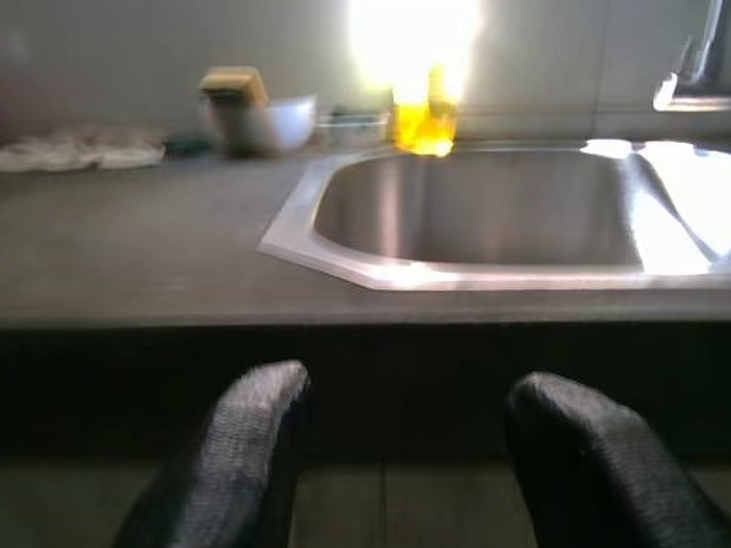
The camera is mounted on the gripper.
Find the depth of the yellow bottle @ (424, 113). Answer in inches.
Estimated at 27.4 inches.
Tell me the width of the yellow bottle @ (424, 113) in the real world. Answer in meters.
Looks like 0.075 meters.
